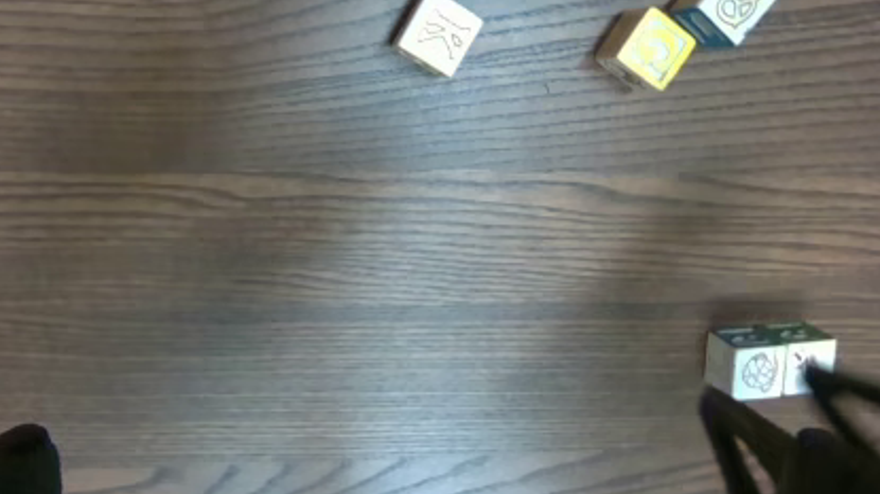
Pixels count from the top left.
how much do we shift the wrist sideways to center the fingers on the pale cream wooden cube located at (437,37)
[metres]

0.013 metres right

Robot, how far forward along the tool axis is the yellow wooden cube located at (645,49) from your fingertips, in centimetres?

26.0 centimetres

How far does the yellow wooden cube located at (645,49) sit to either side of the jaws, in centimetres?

11.2 centimetres right

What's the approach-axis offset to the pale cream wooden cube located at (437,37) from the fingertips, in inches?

9.8 inches

